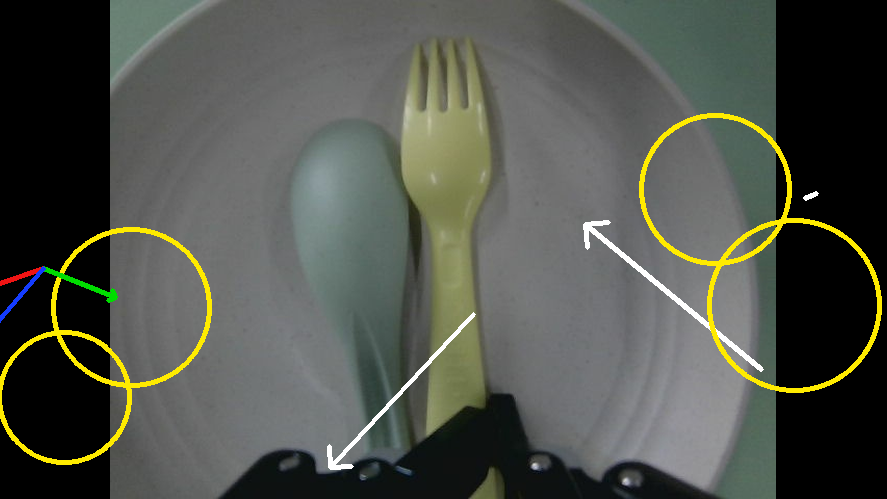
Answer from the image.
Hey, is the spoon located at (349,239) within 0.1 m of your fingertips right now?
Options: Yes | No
Yes

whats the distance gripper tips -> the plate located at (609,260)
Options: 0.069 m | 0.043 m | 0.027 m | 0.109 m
0.069 m

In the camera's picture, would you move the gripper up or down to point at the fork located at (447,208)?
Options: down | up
up

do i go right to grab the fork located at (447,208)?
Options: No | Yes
No

